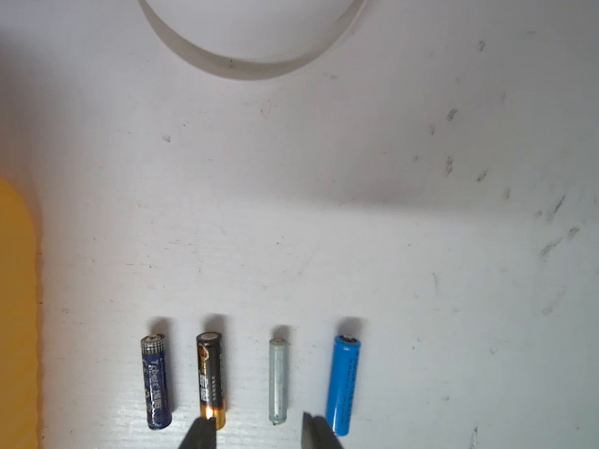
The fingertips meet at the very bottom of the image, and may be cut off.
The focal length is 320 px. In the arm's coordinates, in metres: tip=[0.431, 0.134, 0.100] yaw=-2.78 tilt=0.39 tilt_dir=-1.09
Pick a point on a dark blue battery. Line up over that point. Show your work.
Dark blue battery: pixel (154, 342)
Spot straight below the gripper: (263, 332)
Error right in the image ≈ -0.059 m
Error up in the image ≈ -0.003 m
Image right, in the arm's axes = (cos(yaw), sin(yaw)) = (cos(-2.78), sin(-2.78)) = (-0.935, -0.354)
Image up, in the arm's axes = (-sin(yaw), cos(yaw)) = (0.354, -0.935)
Move = error right · image right + error up · image up = -0.059 · (-0.935, -0.354) + (-0.003) · (0.354, -0.935) = (0.054, 0.024) m
New position = tip + move = (0.431, 0.134) + (0.054, 0.024) = (0.485, 0.158) m
Length of the move = √(0.054² + 0.024²) = 0.059 m
Lined up already (within 0.02 m)? 0.059 ≥ 0.02, so no
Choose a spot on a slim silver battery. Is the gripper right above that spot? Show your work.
Slim silver battery: pixel (278, 344)
Spot straight below the gripper: (263, 332)
Error right in the image ≈ 0.008 m
Error up in the image ≈ -0.004 m
Image right, in the arm's axes = (cos(yaw), sin(yaw)) = (cos(-2.78), sin(-2.78)) = (-0.935, -0.354)
Image up, in the arm's axes = (-sin(yaw), cos(yaw)) = (0.354, -0.935)
Move = error right · image right + error up · image up = 0.008 · (-0.935, -0.354) + (-0.004) · (0.354, -0.935) = (-0.009, 0.001) m
New position = tip + move = (0.431, 0.134) + (-0.009, 0.001) = (0.422, 0.135) m
Length of the move = √((-0.009)² + 0.001²) = 0.009 m
Lined up (within 0.02 m)? 0.009 < 0.02, so yes
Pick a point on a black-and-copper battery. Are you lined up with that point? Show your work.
Black-and-copper battery: pixel (208, 340)
Spot straight below the gripper: (263, 332)
Error right in the image ≈ -0.029 m
Error up in the image ≈ -0.002 m
Image right, in the arm's axes = (cos(yaw), sin(yaw)) = (cos(-2.78), sin(-2.78)) = (-0.935, -0.354)
Image up, in the arm's axes = (-sin(yaw), cos(yaw)) = (0.354, -0.935)
Move = error right · image right + error up · image up = -0.029 · (-0.935, -0.354) + (-0.002) · (0.354, -0.935) = (0.026, 0.012) m
New position = tip + move = (0.431, 0.134) + (0.026, 0.012) = (0.457, 0.146) m
Length of the move = √(0.026² + 0.012²) = 0.029 m
Lined up (within 0.02 m)? 0.029 ≥ 0.02, so no
